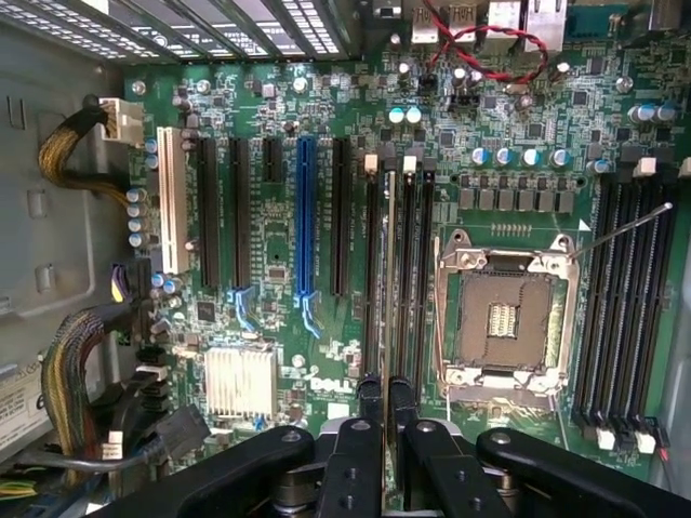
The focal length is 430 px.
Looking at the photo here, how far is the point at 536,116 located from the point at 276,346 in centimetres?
20.1

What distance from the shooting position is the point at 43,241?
0.216m

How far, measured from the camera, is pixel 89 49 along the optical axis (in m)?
0.228

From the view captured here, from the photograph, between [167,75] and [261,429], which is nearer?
[167,75]

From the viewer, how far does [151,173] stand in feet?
0.850

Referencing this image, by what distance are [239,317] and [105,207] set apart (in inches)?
4.15

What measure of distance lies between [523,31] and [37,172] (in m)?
0.244

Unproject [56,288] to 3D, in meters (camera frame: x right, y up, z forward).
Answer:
(-0.155, -0.016, 0.226)

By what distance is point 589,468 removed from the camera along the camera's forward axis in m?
0.087

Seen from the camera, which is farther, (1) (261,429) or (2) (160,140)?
(1) (261,429)

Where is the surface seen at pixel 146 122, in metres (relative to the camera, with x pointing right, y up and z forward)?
(-0.121, 0.083, 0.259)

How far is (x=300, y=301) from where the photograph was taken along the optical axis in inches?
9.97

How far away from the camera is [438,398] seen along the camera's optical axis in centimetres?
25.7

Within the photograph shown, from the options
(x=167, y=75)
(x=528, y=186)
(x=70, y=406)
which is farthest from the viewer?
(x=167, y=75)

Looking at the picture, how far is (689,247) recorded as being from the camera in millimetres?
224

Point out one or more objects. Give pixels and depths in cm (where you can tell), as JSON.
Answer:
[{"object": "open socket", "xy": [506, 313], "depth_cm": 24.3}, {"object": "ram", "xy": [389, 271]}]

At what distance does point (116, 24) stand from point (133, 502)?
20.4cm

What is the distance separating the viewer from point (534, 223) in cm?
23.4
